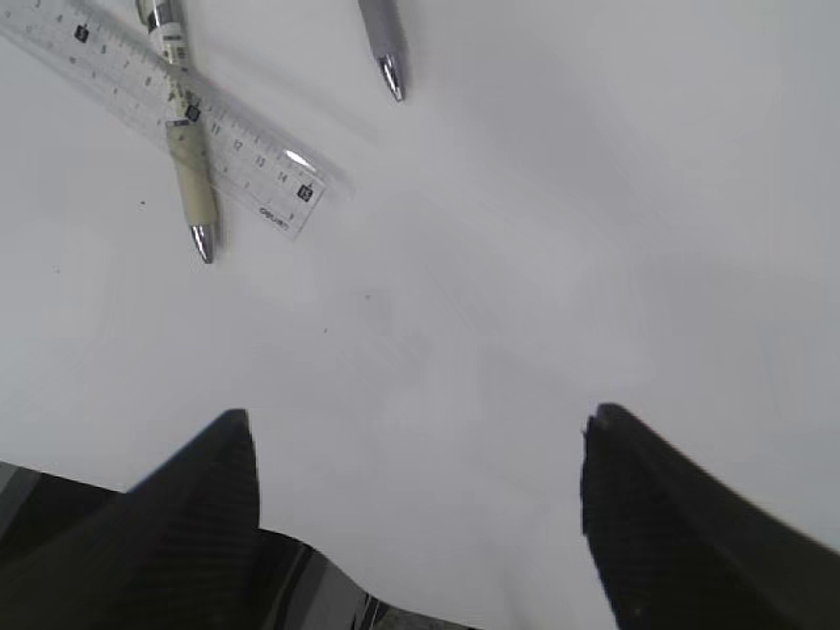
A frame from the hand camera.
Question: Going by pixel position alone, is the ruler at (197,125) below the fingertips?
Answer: no

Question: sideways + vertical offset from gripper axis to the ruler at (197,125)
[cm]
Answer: 7.8 cm to the left, 3.0 cm up

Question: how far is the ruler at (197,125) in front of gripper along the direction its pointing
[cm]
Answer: approximately 14.5 cm

